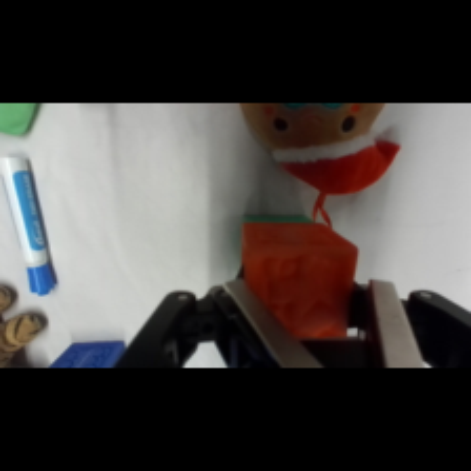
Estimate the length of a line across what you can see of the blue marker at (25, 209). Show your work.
True span ≈ 12.2 cm
Opposite edges: (12, 155), (47, 292)
Span in the image = √((47 - 12)² + (292 - 155)²) = 141 px
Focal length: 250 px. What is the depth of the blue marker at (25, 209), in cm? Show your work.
Distance = focal length · true span / span in the image = 250 · 12.2 / 141 = 21.6 cm
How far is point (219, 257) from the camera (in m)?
0.240
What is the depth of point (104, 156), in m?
0.219
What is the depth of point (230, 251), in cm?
23.8
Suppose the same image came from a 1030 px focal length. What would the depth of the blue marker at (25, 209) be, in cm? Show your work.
Distance = focal length · true span / span in the image = 1030 · 12.2 / 141 = 89.1 cm
